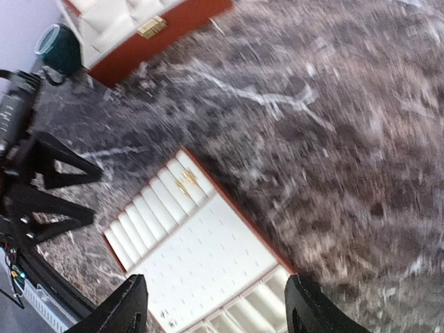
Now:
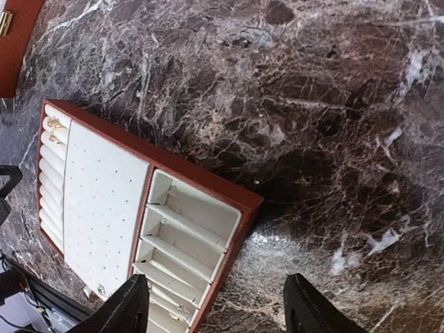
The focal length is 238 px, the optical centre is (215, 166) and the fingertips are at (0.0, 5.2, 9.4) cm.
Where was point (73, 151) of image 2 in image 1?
[206, 215]
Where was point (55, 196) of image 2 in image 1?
[152, 227]
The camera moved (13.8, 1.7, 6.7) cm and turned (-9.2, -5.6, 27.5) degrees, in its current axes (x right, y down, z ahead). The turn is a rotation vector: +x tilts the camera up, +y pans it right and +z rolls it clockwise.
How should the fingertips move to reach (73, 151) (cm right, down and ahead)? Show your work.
Match in image 1: (206, 215)
Lens distortion: too large to triangulate
Depth ≈ 16.2 cm
Right of the camera ≈ -11.0 cm
Down from the camera ≈ -1.2 cm
Offset = (right, down, depth) - fingertips = (-11.0, -1.2, 16.2) - (0.0, 5.2, 9.4) = (-11.0, -6.4, 6.8) cm
Between the fingers? no
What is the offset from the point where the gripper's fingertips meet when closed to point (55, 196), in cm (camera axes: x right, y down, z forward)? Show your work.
Match in image 1: (152, 227)
Lens distortion: too large to triangulate
Depth ≈ 18.9 cm
Right of the camera ≈ -15.2 cm
Down from the camera ≈ 2.8 cm
Offset = (right, down, depth) - fingertips = (-15.2, 2.8, 18.9) - (0.0, 5.2, 9.4) = (-15.2, -2.4, 9.5) cm
Between the fingers? no
